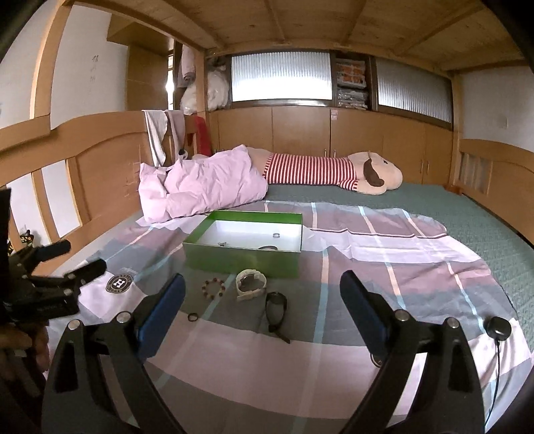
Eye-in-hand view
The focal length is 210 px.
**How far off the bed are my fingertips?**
21.9 centimeters.

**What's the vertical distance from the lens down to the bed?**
30.6 centimeters.

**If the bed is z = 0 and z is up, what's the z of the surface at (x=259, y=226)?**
2.2 centimeters.

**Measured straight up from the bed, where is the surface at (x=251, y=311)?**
0.0 centimeters.

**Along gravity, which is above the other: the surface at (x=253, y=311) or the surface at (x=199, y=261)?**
The surface at (x=199, y=261).

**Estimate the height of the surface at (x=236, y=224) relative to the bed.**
2.6 centimeters.

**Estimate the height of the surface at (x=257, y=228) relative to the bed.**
1.6 centimeters.

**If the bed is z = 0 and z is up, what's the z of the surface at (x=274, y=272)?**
1.5 centimeters.

